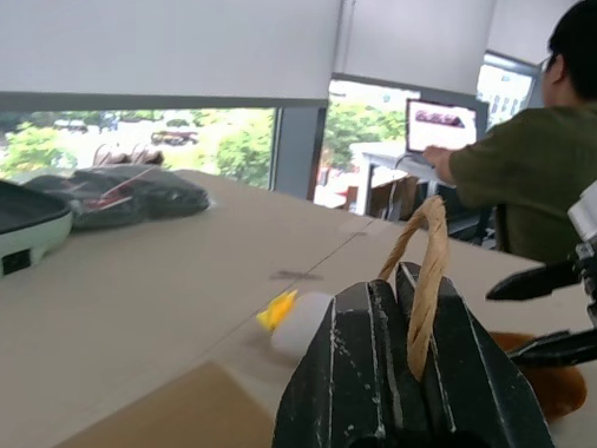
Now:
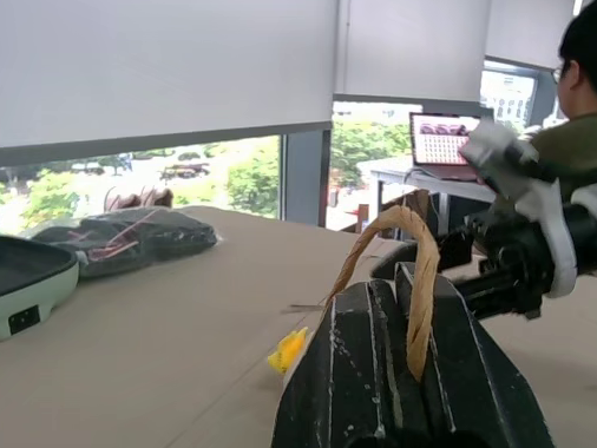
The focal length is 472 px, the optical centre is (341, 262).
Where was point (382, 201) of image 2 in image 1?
[372, 184]
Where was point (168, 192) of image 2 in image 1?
[159, 155]
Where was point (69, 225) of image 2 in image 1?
[62, 175]
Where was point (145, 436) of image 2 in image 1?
[137, 379]
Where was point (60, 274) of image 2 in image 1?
[54, 220]
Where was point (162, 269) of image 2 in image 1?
[153, 227]
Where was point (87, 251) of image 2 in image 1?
[82, 201]
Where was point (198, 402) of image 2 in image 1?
[188, 353]
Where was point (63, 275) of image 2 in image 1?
[56, 222]
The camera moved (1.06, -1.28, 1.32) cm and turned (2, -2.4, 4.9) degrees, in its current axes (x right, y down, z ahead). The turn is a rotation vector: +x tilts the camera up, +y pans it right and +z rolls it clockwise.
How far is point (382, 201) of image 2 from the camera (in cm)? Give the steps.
Match in image 1: (372, 184)
Lens distortion: small
With the camera's turn undone = (372, 184) rotated by (-2, 2.4, -4.9) degrees = (386, 197)
Shift in x = 386 - 382 = 4 px, too small to triangulate
Depth by eye: about 167.7 cm
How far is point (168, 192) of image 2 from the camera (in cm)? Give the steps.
Match in image 1: (159, 155)
Lens distortion: small
With the camera's turn undone = (159, 155) rotated by (-2, 2.4, -4.9) degrees = (175, 188)
Shift in x = 175 - 168 = 7 px, too small to triangulate
Depth by eye: about 110.5 cm
